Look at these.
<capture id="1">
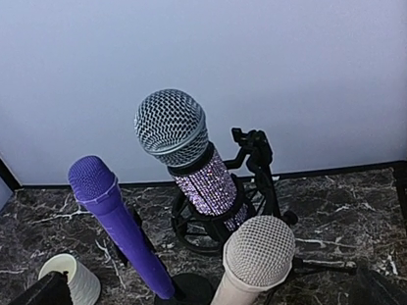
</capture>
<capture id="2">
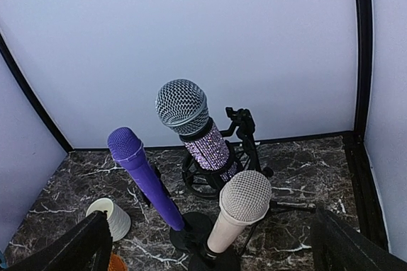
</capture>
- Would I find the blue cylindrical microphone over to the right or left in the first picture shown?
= left
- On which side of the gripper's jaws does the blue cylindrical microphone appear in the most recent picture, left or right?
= left
